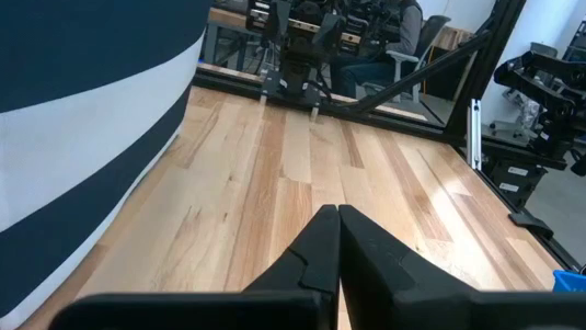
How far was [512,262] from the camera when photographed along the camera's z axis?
42.4cm

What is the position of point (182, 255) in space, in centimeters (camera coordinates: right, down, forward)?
(-9.7, 8.0, 31.8)

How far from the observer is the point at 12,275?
0.21m

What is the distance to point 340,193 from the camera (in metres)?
0.48

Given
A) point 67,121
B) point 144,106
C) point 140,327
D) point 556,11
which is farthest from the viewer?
point 556,11

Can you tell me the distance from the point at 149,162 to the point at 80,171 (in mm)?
154

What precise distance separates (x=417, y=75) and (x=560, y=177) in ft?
12.58

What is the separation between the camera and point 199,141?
1.693 feet

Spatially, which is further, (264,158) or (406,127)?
(406,127)

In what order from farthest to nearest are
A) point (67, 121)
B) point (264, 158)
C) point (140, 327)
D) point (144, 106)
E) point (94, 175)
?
point (264, 158) → point (144, 106) → point (94, 175) → point (67, 121) → point (140, 327)

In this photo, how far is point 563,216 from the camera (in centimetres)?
278.4

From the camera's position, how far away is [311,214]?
0.42 metres

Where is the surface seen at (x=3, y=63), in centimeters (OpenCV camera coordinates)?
(-12.0, -4.2, 15.1)

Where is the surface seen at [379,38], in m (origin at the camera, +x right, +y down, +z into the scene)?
(0.550, -0.799, 2.213)

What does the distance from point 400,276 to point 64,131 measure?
212 millimetres

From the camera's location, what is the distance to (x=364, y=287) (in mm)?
74

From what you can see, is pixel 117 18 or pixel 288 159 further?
pixel 288 159

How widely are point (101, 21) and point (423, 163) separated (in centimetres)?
56.4

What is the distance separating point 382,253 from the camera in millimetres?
72

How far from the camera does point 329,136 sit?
0.65m

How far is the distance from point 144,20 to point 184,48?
0.11 meters

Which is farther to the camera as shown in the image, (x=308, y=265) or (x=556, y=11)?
(x=556, y=11)

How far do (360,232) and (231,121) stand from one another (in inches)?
21.48
